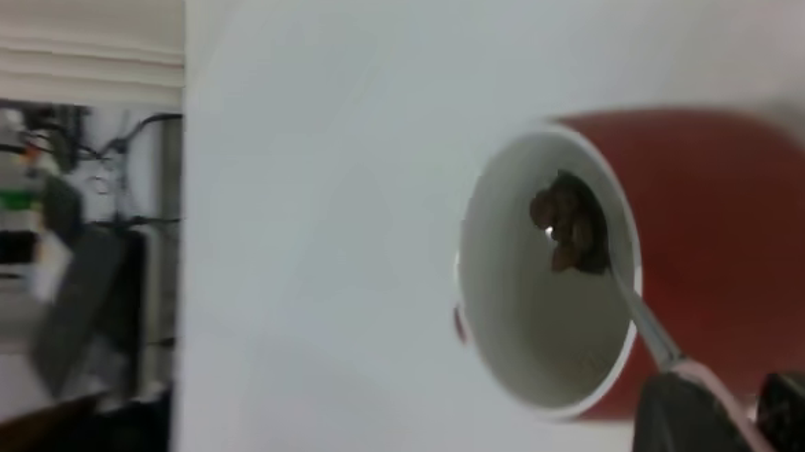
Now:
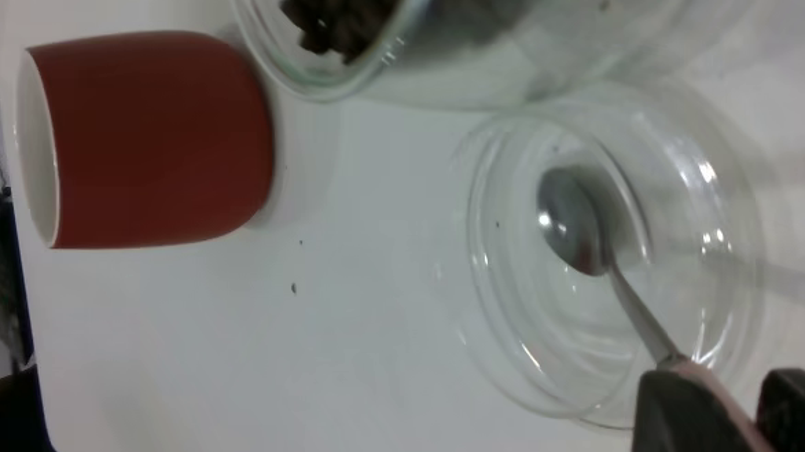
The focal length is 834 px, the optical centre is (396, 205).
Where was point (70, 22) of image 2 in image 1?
[343, 62]
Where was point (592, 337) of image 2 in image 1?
out of view
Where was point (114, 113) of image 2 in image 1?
[700, 236]
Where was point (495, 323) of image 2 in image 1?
out of view
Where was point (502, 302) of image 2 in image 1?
out of view
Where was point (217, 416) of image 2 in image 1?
out of view
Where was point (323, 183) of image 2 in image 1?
out of view
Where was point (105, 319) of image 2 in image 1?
[327, 415]
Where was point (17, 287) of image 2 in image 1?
[133, 325]
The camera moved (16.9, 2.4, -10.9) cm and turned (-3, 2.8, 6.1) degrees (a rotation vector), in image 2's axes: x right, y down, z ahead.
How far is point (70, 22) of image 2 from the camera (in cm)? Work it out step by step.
In image 1: (343, 62)
Lens distortion: small
Without the rotation = (343, 62) rotated by (3, -2.8, -6.1) degrees = (284, 25)
Parallax in x = 284 - 70 = 214 px
Pixels from centre = 284 - 396 = -112 px
Depth = (focal length × move right - pixels from centre × move ahead) / parallax = (834 × 16.9 - (-112) × (-10.9)) / 214 = (14094.6 - 1220.8) / 214 = 12873.8 / 214 = 60.2 cm
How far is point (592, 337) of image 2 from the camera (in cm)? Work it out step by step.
In image 1: out of view, so can't triangulate
Estimated depth ≈ 22.0 cm
